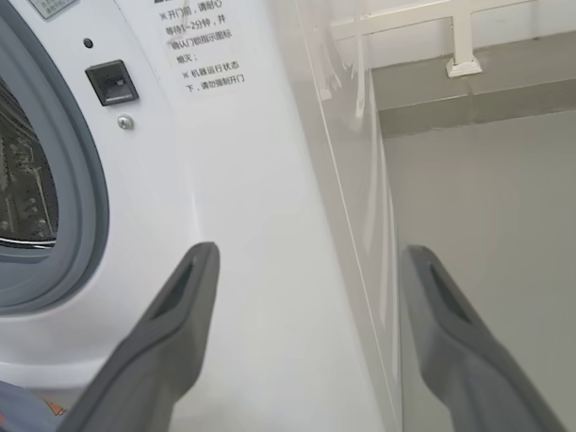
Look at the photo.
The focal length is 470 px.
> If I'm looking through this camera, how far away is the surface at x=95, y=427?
0.064 m
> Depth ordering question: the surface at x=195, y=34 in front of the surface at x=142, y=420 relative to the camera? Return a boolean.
false
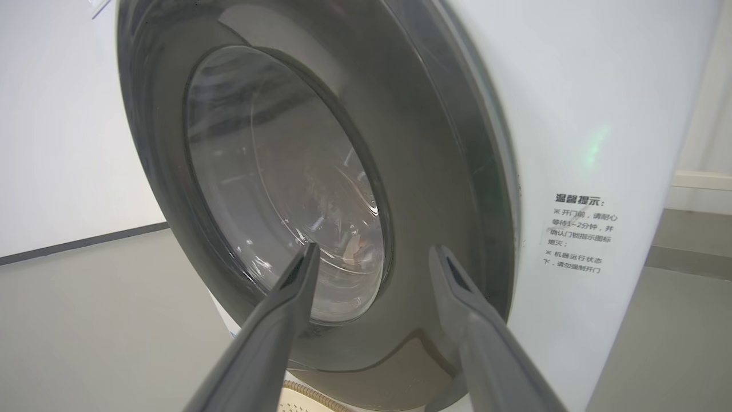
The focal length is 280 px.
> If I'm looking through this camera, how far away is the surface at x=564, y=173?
0.142 m
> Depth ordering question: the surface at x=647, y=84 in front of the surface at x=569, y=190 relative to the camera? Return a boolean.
true
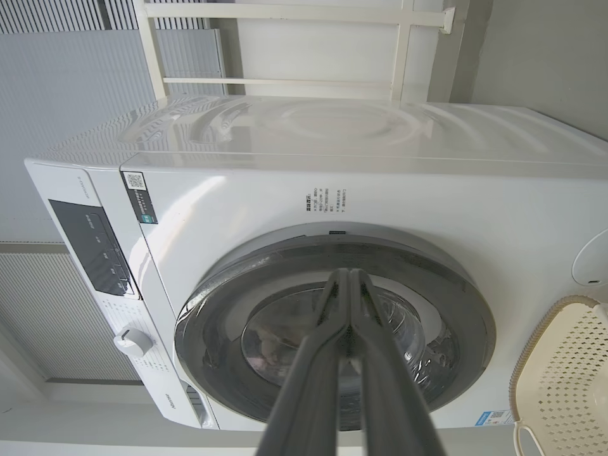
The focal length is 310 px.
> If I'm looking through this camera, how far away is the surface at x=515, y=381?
0.465 m
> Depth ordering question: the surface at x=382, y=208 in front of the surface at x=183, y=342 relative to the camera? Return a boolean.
true
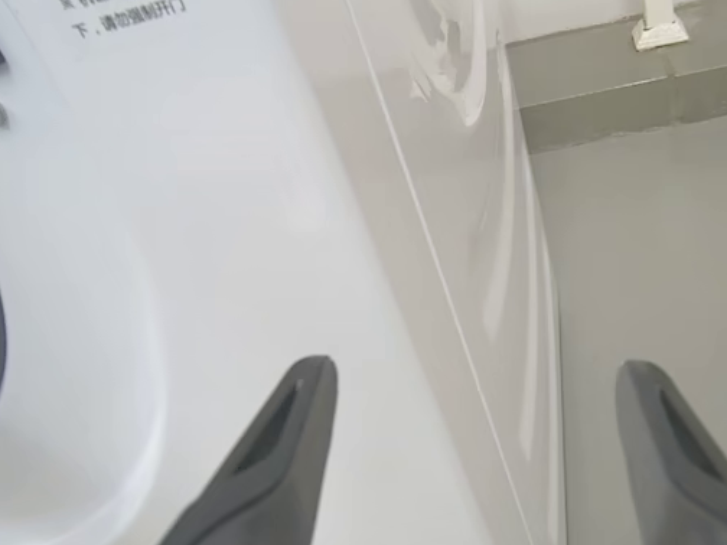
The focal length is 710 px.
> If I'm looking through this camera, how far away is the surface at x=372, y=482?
0.254 m
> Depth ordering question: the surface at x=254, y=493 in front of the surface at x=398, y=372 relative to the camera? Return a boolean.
true
